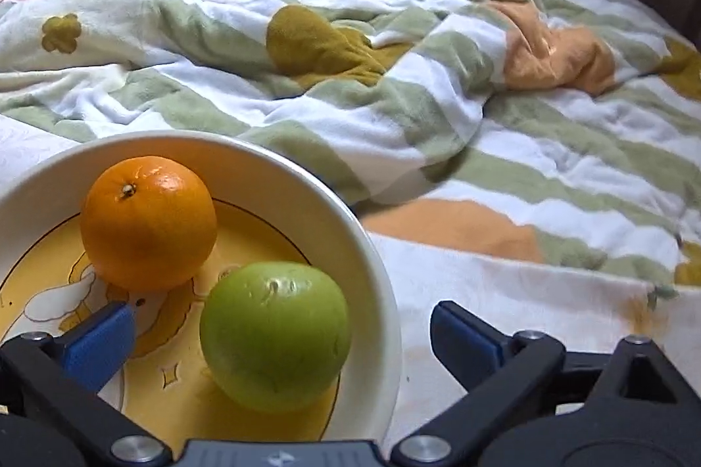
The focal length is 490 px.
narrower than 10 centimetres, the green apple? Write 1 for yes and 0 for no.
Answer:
1
